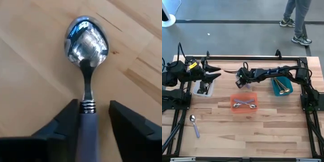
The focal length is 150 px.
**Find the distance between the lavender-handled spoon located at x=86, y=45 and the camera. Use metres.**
0.084 m

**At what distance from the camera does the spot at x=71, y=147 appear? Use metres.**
0.068 m

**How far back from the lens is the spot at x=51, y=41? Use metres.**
0.098 m

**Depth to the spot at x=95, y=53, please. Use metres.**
0.084 m

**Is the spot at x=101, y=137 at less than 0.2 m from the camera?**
Yes

